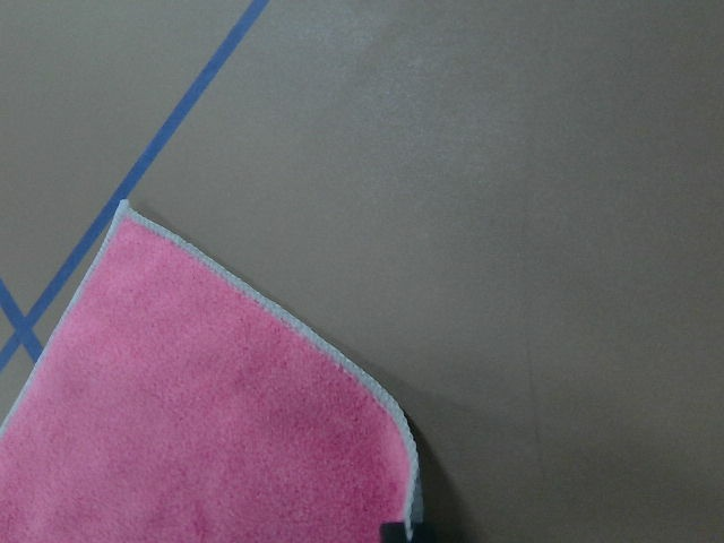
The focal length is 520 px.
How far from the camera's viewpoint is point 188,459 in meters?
0.235

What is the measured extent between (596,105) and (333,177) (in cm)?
11.2

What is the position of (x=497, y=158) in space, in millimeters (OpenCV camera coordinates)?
(54, -45, 211)

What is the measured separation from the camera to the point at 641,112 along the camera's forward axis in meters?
0.192

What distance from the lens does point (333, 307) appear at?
226 mm

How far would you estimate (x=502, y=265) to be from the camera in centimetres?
20.2

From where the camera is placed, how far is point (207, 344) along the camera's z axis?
0.801 feet

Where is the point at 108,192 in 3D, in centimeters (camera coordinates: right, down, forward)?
(-14.5, -4.4, 29.8)

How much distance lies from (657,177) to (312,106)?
0.500ft

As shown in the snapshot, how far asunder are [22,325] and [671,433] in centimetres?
33.0

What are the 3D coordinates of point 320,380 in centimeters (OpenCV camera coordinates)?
(-1.7, 4.6, 21.8)

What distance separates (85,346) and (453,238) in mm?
199

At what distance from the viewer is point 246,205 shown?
0.256 meters

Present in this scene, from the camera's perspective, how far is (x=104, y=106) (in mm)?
313

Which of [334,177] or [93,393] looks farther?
[93,393]

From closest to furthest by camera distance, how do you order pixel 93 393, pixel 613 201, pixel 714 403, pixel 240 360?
pixel 714 403 → pixel 613 201 → pixel 240 360 → pixel 93 393

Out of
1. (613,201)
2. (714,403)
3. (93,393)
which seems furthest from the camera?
(93,393)

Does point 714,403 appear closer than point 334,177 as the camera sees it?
Yes

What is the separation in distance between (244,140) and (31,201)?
0.160 meters

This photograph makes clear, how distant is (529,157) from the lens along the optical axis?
0.206 meters

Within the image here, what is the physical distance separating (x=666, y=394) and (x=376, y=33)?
0.637 feet

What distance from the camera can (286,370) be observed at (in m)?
0.225

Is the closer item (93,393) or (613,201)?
(613,201)
